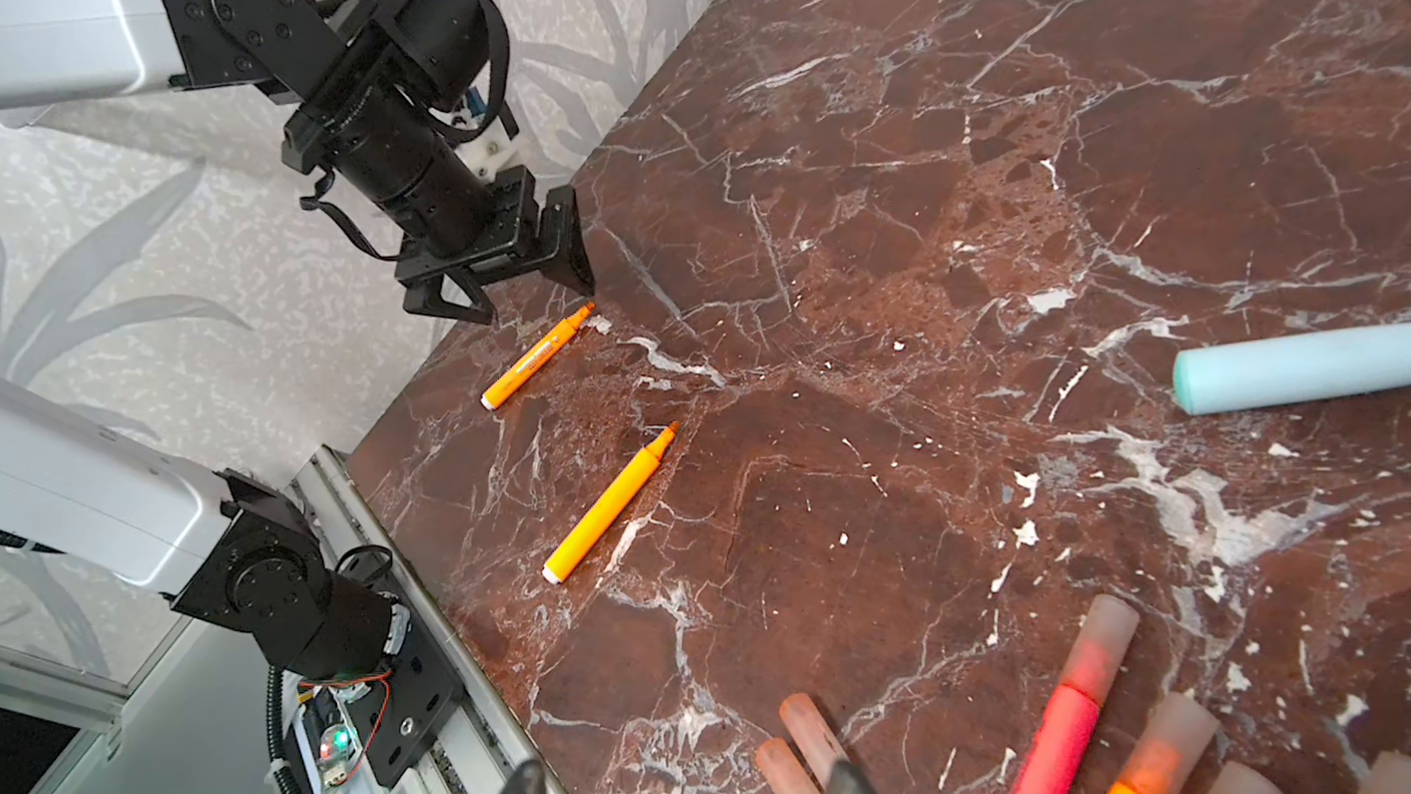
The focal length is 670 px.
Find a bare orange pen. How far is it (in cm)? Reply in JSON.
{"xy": [564, 331], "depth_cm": 57.8}
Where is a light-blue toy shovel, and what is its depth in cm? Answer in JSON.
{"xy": [1329, 364], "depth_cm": 24.9}
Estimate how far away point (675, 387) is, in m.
0.474
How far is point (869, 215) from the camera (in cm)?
46.0
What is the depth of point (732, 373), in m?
0.451
